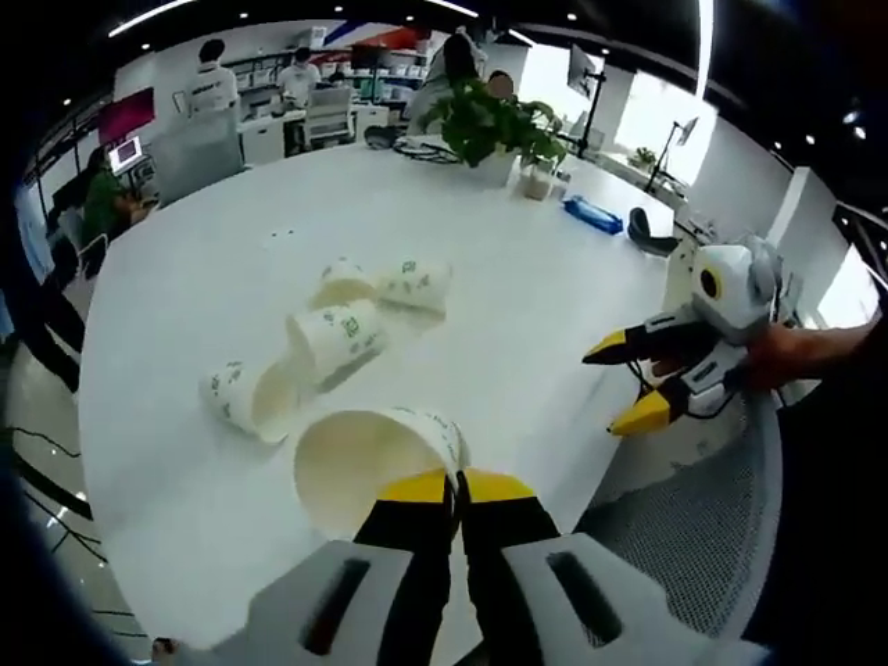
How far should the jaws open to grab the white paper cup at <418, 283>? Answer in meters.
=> roughly 0.056 m
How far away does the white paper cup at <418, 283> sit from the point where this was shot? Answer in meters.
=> Looks like 0.330 m.
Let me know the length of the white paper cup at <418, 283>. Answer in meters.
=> Around 0.080 m, longest side.
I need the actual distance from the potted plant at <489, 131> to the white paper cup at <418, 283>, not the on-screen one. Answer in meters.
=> My estimate is 0.544 m.
